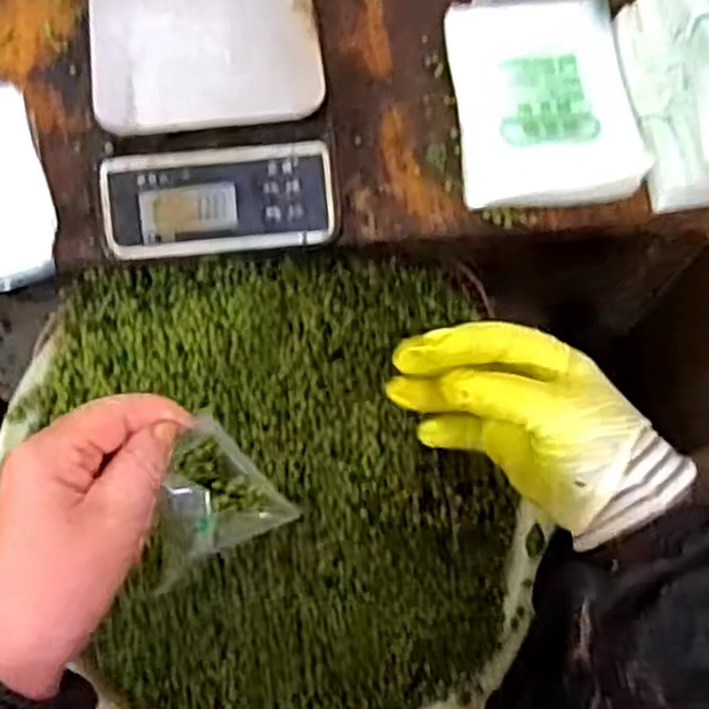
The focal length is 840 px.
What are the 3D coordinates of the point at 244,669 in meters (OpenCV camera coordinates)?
(-0.073, 0.207, 0.549)

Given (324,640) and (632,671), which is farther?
(324,640)

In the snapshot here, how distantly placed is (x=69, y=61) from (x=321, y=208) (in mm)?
215

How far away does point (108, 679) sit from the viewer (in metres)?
0.54

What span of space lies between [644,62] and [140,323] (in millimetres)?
380

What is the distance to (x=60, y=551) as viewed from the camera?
31.7cm

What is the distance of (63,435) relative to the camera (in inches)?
13.25

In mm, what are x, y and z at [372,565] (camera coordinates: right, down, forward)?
(11, 138, 550)

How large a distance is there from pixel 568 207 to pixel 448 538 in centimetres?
23.2

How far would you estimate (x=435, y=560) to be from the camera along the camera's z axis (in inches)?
21.91

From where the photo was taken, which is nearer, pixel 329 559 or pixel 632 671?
pixel 632 671

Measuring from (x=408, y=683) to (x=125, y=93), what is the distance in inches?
16.28

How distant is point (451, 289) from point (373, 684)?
279 mm

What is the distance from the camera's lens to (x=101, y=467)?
34.7cm

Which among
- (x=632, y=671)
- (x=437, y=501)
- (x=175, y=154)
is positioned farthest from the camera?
(x=437, y=501)

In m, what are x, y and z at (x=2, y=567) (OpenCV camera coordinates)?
(-0.136, 0.083, 0.318)

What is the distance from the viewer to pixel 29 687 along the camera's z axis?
31.1 cm

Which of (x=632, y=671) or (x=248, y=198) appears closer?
(x=632, y=671)

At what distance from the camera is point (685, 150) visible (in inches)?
21.61

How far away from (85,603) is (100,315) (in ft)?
1.00

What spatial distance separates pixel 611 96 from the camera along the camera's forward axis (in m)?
0.57

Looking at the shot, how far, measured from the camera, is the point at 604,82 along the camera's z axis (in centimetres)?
57.4

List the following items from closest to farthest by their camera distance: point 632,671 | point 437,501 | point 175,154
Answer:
point 632,671
point 175,154
point 437,501
